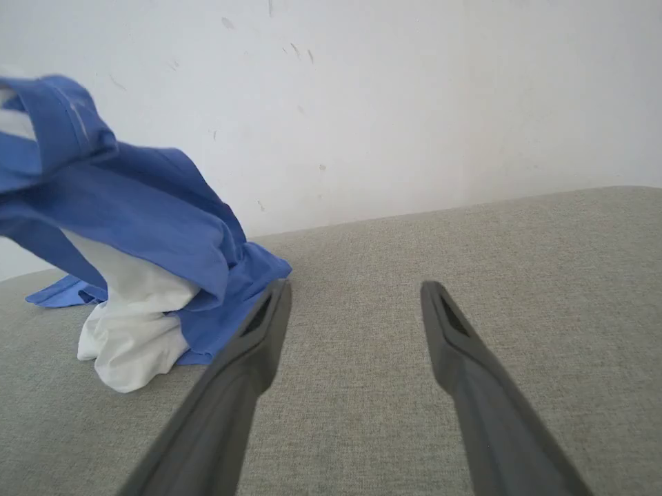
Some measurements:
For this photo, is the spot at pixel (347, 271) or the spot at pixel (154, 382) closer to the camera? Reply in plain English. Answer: Between the spot at pixel (347, 271) and the spot at pixel (154, 382), the lens is nearest to the spot at pixel (154, 382).
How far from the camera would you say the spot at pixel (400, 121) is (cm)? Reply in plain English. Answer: In this image, the depth of the spot at pixel (400, 121) is roughly 48.8 cm.
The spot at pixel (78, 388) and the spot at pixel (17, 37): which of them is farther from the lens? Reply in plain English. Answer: Comparing the spot at pixel (17, 37) and the spot at pixel (78, 388), the more distant object is the spot at pixel (17, 37).
